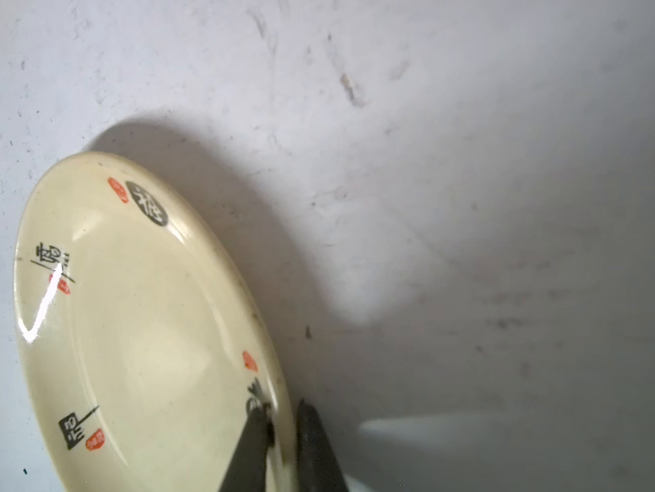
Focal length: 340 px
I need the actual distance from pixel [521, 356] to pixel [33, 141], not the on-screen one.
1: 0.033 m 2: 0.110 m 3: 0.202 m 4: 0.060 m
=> 3
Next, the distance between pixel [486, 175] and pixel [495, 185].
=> 0.002 m.
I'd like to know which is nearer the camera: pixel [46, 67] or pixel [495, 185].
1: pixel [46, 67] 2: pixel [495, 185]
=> 2
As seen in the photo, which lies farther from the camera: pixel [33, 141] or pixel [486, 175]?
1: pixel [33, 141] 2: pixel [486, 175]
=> 1
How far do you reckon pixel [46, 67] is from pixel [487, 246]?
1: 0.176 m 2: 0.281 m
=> 1
